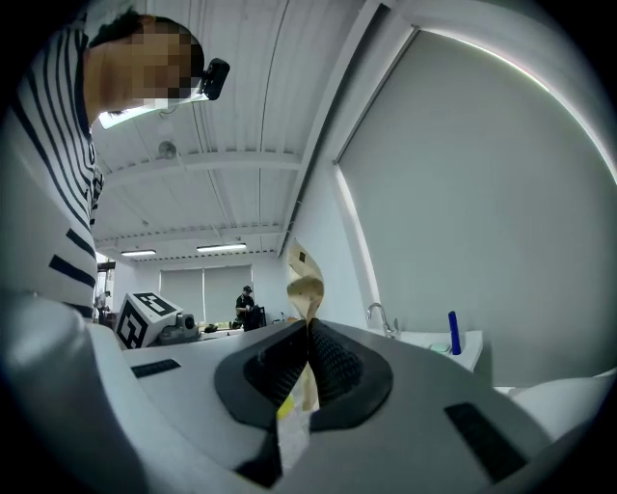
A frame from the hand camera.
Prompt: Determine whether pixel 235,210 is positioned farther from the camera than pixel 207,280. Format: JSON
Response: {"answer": false}

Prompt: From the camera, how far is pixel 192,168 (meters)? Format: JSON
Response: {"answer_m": 1.22}

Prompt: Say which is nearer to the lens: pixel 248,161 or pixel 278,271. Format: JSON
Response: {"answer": "pixel 248,161"}

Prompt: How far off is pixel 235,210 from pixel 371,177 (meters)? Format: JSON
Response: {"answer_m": 2.19}

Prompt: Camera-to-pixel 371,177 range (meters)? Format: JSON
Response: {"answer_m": 1.02}

